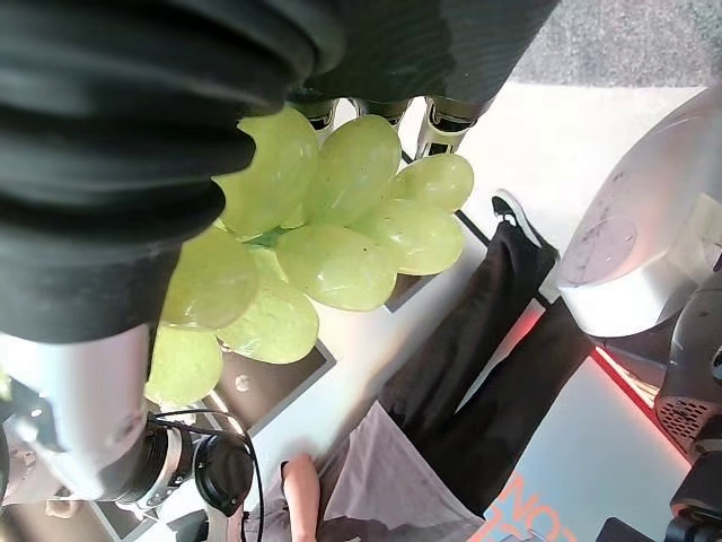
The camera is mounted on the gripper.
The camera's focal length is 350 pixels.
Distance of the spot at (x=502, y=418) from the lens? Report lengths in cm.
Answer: approx. 102.3 centimetres
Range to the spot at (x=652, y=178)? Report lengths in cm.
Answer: approx. 25.8 centimetres
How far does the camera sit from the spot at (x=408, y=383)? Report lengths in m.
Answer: approx. 1.116 metres
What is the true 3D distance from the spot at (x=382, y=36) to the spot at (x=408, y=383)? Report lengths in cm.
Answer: approx. 111.7 centimetres
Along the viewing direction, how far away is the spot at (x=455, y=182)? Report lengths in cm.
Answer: approx. 12.3 centimetres
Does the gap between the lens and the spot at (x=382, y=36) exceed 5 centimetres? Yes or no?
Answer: yes
